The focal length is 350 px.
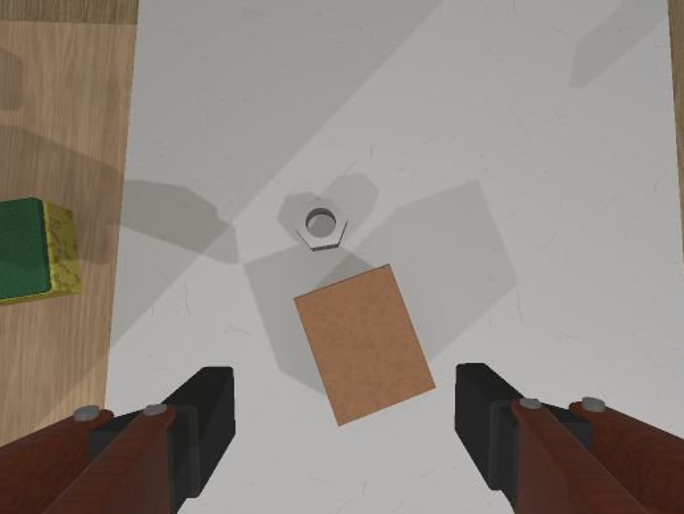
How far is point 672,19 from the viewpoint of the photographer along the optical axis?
1.099 meters

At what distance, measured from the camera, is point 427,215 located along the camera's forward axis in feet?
0.854

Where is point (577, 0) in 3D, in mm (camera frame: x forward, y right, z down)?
(285, 190, -206)

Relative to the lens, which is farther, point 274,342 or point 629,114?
point 629,114

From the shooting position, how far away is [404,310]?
0.664 feet

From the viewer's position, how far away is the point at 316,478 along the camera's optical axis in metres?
0.234

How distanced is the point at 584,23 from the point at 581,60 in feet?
0.105

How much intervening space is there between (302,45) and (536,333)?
0.279 m

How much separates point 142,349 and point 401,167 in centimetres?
22.6

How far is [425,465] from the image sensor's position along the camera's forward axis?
0.772 ft

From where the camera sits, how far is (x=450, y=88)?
274 mm

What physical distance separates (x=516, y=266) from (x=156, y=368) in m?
0.267

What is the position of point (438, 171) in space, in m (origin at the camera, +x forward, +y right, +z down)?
(0.265, 0.073, -0.064)

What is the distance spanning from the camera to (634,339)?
9.75 inches

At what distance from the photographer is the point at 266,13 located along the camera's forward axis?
0.282 metres
